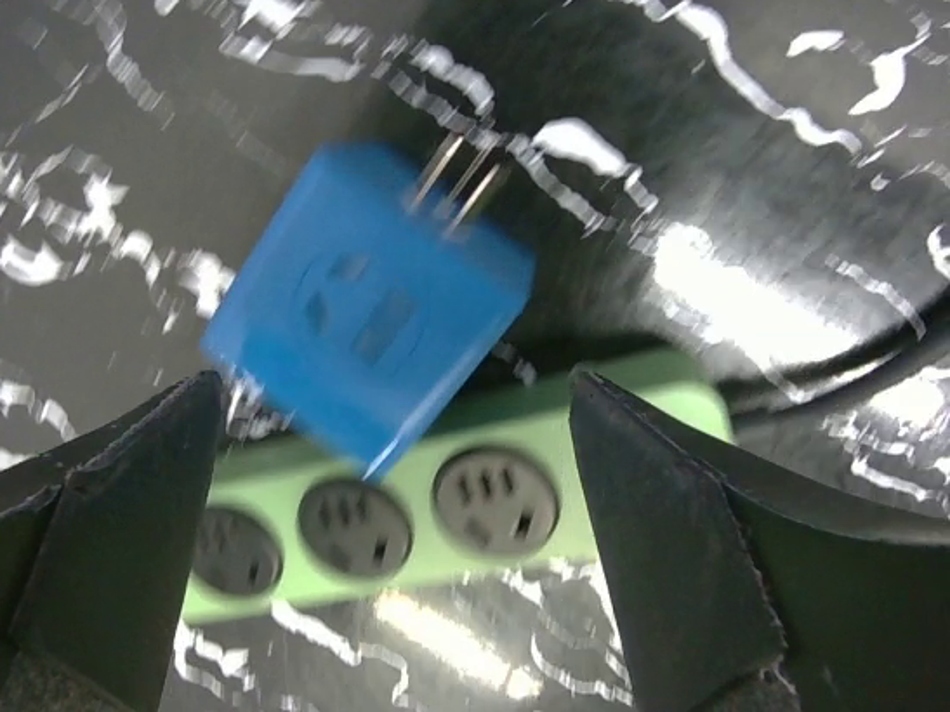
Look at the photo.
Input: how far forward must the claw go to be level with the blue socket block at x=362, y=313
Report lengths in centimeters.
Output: 1.8
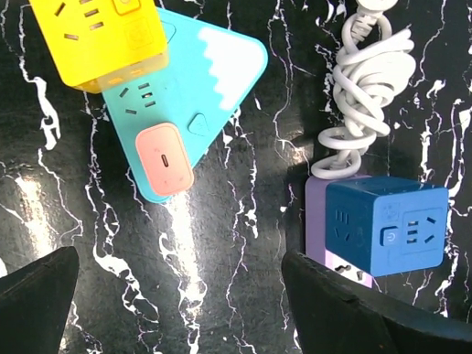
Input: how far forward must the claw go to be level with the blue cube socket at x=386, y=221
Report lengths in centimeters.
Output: 7.0
